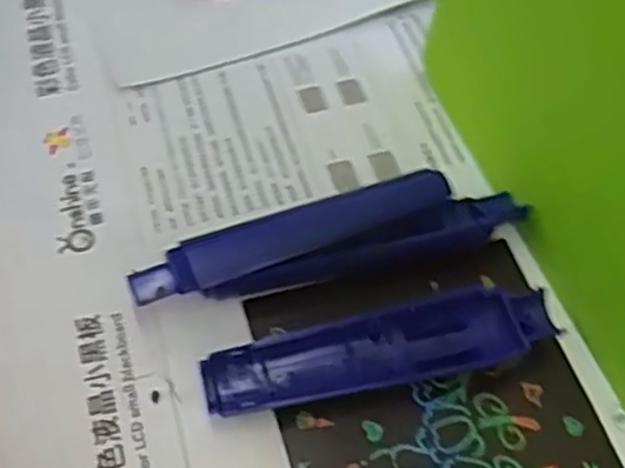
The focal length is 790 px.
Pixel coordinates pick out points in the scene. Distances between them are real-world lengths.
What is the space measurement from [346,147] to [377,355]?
0.13 metres

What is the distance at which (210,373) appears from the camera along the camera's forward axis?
1.182 ft

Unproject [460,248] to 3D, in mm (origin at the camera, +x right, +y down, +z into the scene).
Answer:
(76, 8, 406)

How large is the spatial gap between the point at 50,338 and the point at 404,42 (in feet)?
0.91

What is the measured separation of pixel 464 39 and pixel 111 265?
228 mm

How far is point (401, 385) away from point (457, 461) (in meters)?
0.04

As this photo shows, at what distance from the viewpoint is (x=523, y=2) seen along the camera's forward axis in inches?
16.73

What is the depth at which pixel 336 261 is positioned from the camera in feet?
1.29

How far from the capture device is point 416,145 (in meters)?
0.45

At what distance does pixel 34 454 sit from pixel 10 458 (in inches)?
0.41

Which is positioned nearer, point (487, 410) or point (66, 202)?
point (487, 410)

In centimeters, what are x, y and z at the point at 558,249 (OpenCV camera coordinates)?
(17.5, 1.1, 56.7)

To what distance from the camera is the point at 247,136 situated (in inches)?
17.66

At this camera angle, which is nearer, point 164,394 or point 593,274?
point 164,394

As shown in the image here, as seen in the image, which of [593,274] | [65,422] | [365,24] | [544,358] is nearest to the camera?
[65,422]

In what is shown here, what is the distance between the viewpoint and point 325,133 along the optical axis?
45.5 centimetres

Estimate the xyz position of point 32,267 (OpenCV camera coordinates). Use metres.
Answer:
(-0.141, 0.017, 0.394)

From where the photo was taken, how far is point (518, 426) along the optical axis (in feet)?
1.21

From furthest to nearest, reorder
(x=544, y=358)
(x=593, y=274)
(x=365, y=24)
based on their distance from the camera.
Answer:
1. (x=593, y=274)
2. (x=365, y=24)
3. (x=544, y=358)

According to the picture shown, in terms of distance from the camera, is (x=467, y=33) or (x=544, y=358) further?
(x=467, y=33)

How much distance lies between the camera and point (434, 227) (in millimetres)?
398

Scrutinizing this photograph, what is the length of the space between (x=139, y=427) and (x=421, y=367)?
0.437 ft

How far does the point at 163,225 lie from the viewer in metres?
0.42
